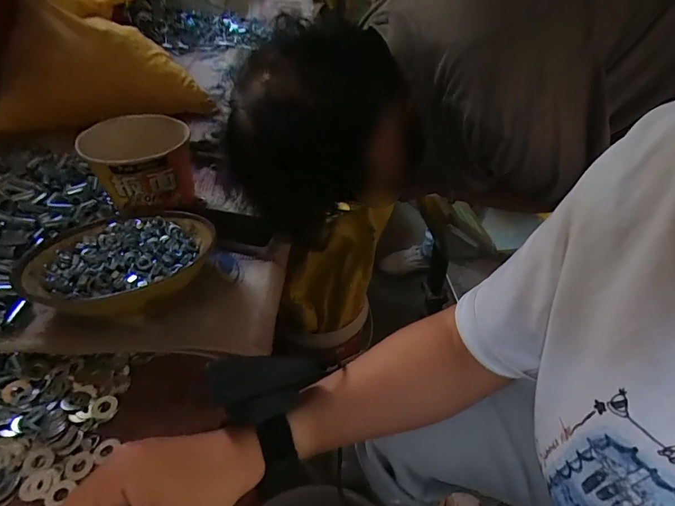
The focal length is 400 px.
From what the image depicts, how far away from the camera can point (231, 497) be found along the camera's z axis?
0.240 meters

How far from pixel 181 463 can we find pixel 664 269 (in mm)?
276

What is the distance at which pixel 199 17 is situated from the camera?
1.567 metres

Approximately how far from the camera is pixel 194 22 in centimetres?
158.0

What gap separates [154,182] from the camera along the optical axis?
0.566 m

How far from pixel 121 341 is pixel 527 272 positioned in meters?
0.394

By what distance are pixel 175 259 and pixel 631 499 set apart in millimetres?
460

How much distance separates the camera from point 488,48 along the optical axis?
373 mm

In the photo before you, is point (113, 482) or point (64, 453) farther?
point (64, 453)

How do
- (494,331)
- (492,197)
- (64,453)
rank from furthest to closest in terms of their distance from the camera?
(492,197) > (64,453) > (494,331)

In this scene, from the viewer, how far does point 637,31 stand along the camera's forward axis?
0.434 metres

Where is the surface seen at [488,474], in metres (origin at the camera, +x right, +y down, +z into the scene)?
(0.145, 0.213, 0.374)

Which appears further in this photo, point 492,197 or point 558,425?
point 492,197

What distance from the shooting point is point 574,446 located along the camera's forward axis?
0.808 ft

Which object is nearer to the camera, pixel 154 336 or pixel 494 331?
pixel 494 331

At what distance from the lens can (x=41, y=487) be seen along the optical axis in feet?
1.090

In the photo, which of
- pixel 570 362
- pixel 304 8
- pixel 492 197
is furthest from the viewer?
pixel 304 8

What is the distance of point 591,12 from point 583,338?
13.87 inches

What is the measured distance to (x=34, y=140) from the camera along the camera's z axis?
31.32 inches

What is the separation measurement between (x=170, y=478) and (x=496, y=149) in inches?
16.32

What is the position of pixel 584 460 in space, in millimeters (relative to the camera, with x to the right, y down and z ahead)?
(153, 129, 238)

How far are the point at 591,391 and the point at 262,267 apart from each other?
39.2 centimetres

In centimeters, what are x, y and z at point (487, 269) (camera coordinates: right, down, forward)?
(35.7, 4.0, 92.5)
